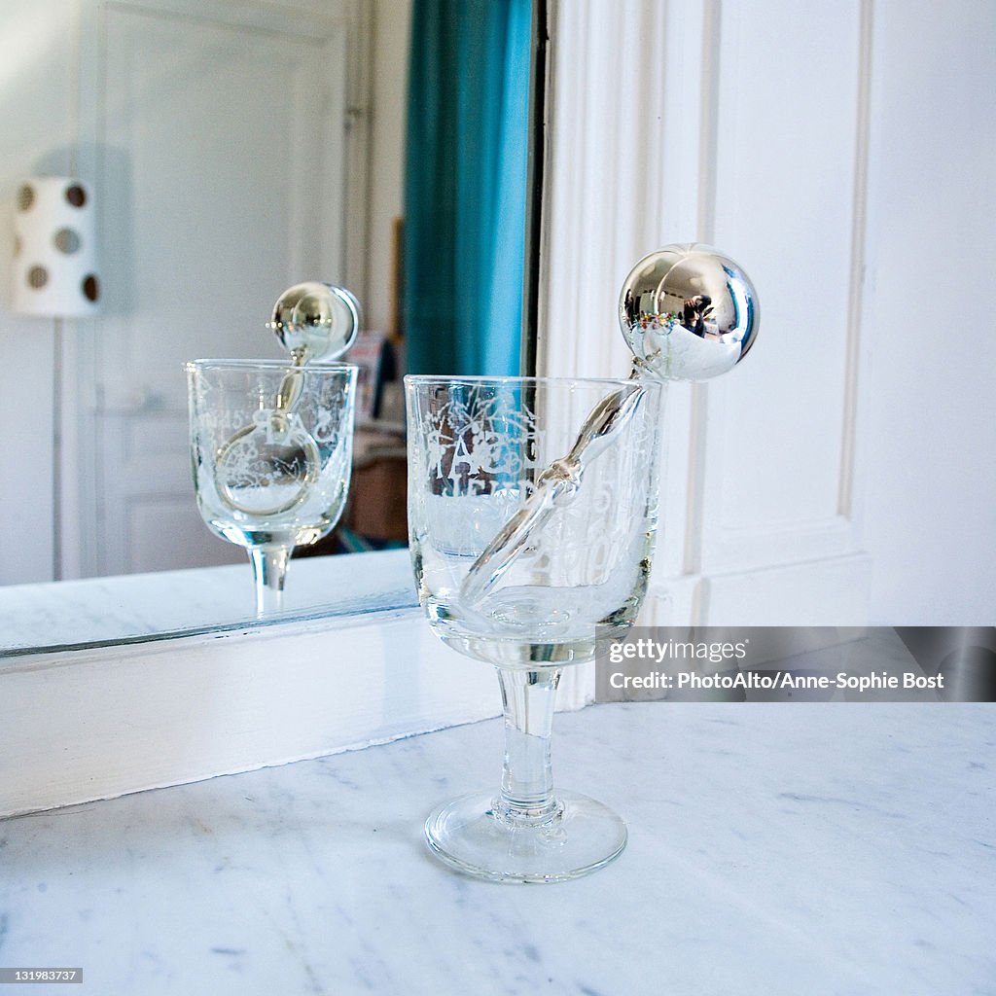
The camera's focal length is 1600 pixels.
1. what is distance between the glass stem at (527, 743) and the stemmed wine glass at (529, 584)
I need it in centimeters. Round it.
6 centimeters
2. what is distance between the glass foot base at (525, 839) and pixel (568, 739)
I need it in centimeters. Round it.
10 centimeters
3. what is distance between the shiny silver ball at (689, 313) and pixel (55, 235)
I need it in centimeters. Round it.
22 centimeters
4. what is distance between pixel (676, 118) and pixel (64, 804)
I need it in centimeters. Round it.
35 centimeters
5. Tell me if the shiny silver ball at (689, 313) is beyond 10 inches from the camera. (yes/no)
yes
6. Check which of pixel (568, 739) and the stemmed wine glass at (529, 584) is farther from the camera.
pixel (568, 739)
